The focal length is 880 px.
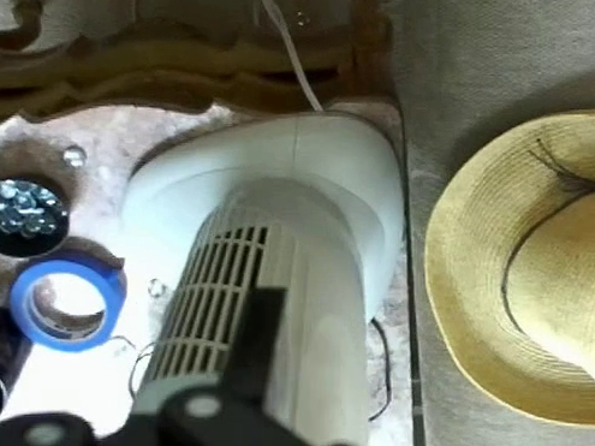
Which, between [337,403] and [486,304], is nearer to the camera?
[337,403]

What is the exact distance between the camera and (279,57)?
91.1 cm

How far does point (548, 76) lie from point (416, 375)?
43.8 cm

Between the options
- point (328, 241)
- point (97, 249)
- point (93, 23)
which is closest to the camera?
point (328, 241)

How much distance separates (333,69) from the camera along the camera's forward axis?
2.988ft

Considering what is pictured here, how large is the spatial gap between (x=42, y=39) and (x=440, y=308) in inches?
34.24

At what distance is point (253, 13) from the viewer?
4.405 feet

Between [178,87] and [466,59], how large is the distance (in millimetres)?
309

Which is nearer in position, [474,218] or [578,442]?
[474,218]

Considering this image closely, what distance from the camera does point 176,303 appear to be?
60.1 centimetres

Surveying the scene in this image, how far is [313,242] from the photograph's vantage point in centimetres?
67.7

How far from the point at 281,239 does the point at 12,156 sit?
331 millimetres

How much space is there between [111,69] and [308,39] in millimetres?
212

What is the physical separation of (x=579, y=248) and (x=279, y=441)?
58.2 centimetres

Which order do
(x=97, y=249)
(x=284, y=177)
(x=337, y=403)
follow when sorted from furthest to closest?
1. (x=97, y=249)
2. (x=284, y=177)
3. (x=337, y=403)

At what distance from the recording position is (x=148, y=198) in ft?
2.736

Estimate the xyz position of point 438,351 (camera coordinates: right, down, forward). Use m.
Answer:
(0.137, 0.125, 0.846)

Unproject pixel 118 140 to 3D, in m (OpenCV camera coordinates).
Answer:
(-0.165, -0.077, 0.834)

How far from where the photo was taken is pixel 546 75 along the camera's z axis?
66.4cm

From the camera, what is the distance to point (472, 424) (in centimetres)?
85.3

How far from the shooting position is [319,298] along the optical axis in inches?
23.93

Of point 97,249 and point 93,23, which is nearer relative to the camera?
point 97,249

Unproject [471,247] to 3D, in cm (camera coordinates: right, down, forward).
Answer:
(14.8, 2.0, 73.6)
